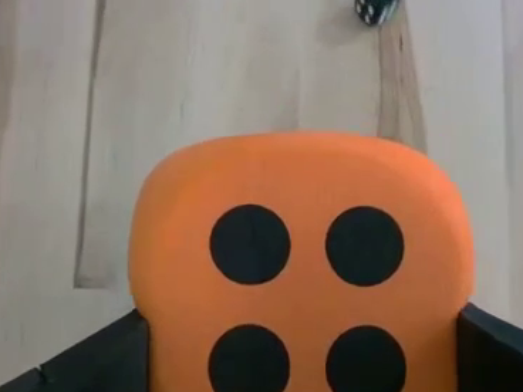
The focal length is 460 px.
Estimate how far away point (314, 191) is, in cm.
9.9
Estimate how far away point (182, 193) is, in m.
0.10
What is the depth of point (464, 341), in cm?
9.4
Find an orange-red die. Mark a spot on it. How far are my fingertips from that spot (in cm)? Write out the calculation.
Where the fingertips would meet: at (310, 332), depth ≈ 10.9 cm
Orange-red die: at (302, 264), depth ≈ 9.7 cm
Forward = object depth - fingertip depth = 9.7 - 10.9 = -1.2 cm
Right of the fingertips ≈ -0.3 cm
Down from the fingertips ≈ -1.6 cm
Total distance = sqrt(forward^2 + right^2 + down^2) = sqrt((-1.2)^2 + (-0.3)^2 + (-1.6)^2) = 2.0 cm
